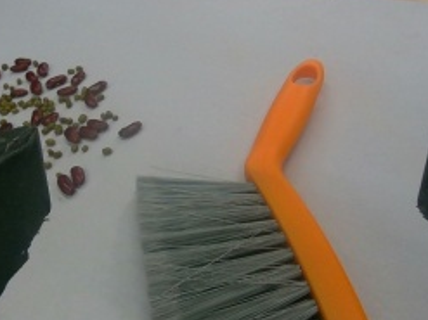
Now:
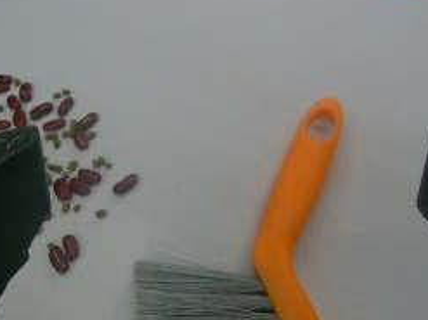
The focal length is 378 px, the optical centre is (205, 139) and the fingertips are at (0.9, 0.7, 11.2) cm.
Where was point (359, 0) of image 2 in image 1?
[338, 4]
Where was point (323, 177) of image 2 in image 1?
[308, 112]
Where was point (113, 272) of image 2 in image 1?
[117, 194]
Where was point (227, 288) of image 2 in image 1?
[223, 192]
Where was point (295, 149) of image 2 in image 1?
[283, 92]
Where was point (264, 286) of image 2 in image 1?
[257, 186]
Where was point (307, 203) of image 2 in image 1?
[295, 129]
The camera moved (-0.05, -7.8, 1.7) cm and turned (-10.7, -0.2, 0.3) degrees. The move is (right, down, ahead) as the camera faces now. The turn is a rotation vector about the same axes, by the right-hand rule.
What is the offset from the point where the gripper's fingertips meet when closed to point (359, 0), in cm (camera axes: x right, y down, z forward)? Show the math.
In image 1: (338, 4)
Lens distortion: small
Without the rotation = (338, 4) rotated by (10.7, 0.2, -0.3) degrees = (351, -83)
Disparity in y = -83 - 0 = -83 px
Pixels from centre = -83 - 139 = -222 px
Depth = (focal length · move down - pixels from centre · move ahead) / disparity = (378 · (-7.8) - (-222) · 1.7) / (-83) = (-2948.4 - (-377.4)) / (-83) = -2571 / (-83) = 31.0 cm
Right of the camera = (x - centre x) · depth / focal length = (359 - 205) · 31.0 / 378 = 12.6 cm
Down from the camera = (y - centre y) · depth / focal length = (0 - 139) · 31.0 / 378 = -11.4 cm
From the fingertips = (right, down, depth) - fingertips = (12.6, -11.4, 31.0) - (0.9, 0.7, 11.2) = (11.7, -12.1, 19.8) cm
Is that point where the fingertips would close? no
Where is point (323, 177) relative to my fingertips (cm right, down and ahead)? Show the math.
In image 1: (308, 112)
Lens distortion: small
Without the rotation = (308, 112) rotated by (10.7, 0.2, -0.3) degrees = (312, 39)
Disparity in y = 39 - 177 = -138 px
Pixels from centre = 39 - 139 = -100 px
Depth = (focal length · move down - pixels from centre · move ahead) / disparity = (378 · (-7.8) - (-100) · 1.7) / (-138) = (-2948.4 - (-170)) / (-138) = -2778.4 / (-138) = 20.1 cm
Right of the camera = (x - centre x) · depth / focal length = (323 - 205) · 20.1 / 378 = 6.3 cm
Down from the camera = (y - centre y) · depth / focal length = (177 - 139) · 20.1 / 378 = 2.0 cm
From the fingertips = (right, down, depth) - fingertips = (6.3, 2.0, 20.1) - (0.9, 0.7, 11.2) = (5.4, 1.3, 8.9) cm
Is that point where the fingertips would close? no
